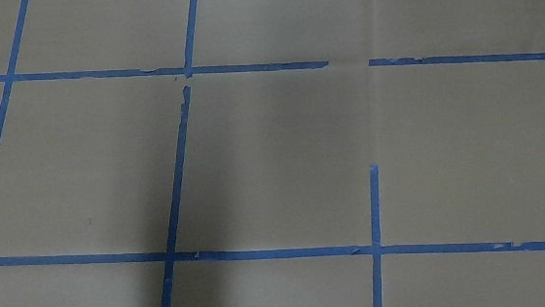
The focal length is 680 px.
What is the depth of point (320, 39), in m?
0.903
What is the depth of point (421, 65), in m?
0.875
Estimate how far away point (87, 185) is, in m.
0.834
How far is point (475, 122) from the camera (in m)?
0.840
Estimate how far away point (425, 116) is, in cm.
84.9
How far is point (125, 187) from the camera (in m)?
0.833
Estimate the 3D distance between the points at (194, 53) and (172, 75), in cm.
4.1
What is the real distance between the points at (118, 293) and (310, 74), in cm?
34.5
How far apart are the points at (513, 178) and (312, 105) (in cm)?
26.2
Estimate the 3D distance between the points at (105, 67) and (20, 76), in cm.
11.3
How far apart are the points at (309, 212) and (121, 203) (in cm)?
23.3
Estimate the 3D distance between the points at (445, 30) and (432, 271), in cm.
31.0
